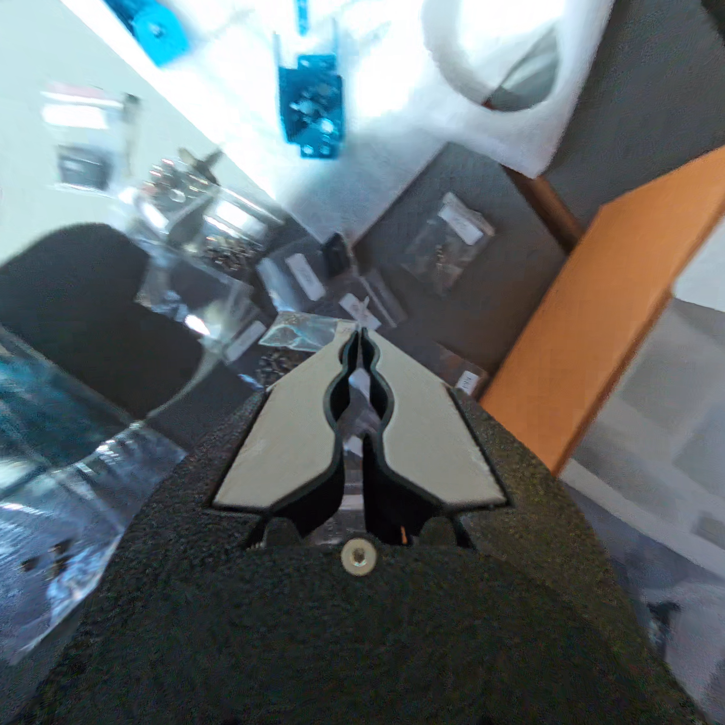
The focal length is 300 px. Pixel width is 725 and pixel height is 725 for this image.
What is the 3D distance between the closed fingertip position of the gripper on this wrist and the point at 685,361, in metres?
0.168

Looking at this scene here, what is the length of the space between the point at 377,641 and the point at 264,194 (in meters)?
0.216

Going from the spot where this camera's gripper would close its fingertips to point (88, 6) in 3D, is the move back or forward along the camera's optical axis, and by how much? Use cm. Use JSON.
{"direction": "forward", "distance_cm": 1.9}

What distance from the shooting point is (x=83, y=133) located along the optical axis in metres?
0.177

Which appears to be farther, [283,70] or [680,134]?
[680,134]

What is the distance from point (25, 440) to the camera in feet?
0.620

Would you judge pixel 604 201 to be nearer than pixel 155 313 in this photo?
No

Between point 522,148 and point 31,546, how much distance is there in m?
0.397

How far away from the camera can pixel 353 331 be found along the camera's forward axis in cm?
13.3

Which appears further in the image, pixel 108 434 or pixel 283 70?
pixel 108 434

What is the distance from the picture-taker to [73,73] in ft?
0.572

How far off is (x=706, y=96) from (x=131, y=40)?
0.377 meters

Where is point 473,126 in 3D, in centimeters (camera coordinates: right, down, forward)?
(6.6, -14.1, 18.2)

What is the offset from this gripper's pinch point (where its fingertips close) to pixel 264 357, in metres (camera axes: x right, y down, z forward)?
(-0.063, 0.012, 0.048)

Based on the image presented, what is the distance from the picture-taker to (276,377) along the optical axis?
202 mm

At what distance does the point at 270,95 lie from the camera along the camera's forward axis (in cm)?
18.4

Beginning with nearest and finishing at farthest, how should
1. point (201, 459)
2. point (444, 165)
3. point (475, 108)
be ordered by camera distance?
1. point (201, 459)
2. point (475, 108)
3. point (444, 165)

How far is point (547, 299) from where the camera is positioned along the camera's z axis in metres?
0.212

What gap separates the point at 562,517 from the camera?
0.201 feet

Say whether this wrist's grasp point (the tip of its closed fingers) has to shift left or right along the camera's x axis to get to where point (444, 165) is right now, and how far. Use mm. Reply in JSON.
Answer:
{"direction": "right", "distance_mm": 55}

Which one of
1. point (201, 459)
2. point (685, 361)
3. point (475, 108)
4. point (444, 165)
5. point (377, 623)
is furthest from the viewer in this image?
point (444, 165)

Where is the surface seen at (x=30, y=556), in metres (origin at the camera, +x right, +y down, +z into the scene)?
(-0.213, 0.124, 0.195)

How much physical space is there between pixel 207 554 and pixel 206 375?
0.162 metres

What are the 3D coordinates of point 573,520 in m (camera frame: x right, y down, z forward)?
(0.042, 0.031, 0.061)

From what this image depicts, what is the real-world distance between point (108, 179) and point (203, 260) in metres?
0.069

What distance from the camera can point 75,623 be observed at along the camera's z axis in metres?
0.202

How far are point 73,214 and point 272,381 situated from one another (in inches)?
5.99
